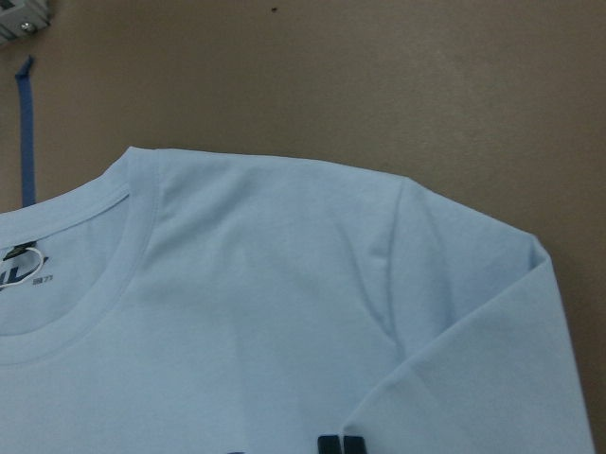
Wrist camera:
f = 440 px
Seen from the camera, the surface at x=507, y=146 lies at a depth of 22.4 cm.
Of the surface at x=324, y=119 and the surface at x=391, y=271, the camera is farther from the surface at x=324, y=119.
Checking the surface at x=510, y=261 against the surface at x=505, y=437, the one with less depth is the surface at x=505, y=437.
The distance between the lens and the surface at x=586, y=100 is 22.1 cm.
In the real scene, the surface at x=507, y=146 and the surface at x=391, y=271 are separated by 8.8 cm, point to point.
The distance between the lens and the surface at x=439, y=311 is 20.5 cm.
